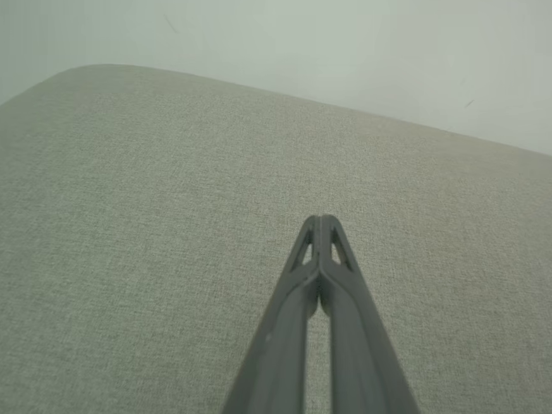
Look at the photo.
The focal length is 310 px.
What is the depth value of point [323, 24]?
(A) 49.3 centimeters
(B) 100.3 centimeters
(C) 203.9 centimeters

A

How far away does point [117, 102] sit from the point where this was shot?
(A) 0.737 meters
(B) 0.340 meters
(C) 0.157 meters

B

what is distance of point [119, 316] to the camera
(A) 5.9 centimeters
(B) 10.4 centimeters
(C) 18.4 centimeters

C

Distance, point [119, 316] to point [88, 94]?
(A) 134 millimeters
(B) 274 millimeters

B

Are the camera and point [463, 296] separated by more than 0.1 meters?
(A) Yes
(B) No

A

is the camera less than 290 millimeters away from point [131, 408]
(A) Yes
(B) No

A

